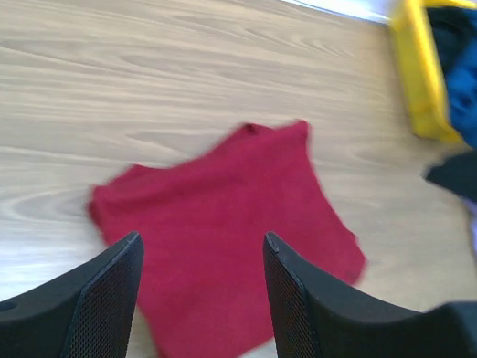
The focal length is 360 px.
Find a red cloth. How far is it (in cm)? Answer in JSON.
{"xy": [202, 213], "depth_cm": 35.5}
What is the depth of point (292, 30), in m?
0.504
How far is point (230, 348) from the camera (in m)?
0.321
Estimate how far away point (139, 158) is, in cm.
36.9
